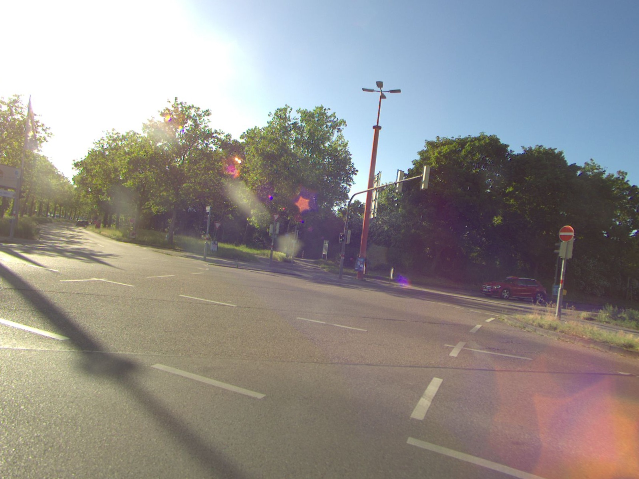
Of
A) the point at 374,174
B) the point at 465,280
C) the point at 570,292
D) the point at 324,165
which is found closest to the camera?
the point at 374,174

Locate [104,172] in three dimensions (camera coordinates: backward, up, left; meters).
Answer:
(-50.85, 8.09, 26.98)

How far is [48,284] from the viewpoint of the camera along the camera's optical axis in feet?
27.7

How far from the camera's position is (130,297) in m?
7.86

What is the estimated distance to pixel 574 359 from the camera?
7.13m

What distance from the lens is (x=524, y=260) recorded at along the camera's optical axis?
3836cm

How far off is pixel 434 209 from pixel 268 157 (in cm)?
1855

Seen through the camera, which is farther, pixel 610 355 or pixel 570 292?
pixel 570 292

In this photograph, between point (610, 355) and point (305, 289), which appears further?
point (305, 289)

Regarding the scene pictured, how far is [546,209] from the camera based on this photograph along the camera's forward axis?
33.0 m

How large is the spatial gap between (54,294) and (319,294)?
7554 millimetres

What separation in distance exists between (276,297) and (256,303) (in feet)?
4.84

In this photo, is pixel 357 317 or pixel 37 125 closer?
pixel 357 317

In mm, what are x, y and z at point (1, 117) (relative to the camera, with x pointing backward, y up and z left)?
(-32785, 9395, 25394)

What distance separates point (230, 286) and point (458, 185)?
25.6 m

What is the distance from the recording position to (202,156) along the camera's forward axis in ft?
132

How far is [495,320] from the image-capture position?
12.0 meters

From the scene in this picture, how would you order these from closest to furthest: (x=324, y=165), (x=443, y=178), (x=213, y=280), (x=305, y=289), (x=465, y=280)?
(x=213, y=280)
(x=305, y=289)
(x=443, y=178)
(x=465, y=280)
(x=324, y=165)

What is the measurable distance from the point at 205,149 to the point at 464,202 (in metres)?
24.9

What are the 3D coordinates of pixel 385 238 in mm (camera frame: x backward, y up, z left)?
(-38200, 129, -6493)

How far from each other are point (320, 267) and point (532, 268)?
2174 centimetres

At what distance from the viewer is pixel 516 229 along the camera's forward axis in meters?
33.5

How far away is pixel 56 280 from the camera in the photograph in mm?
9023
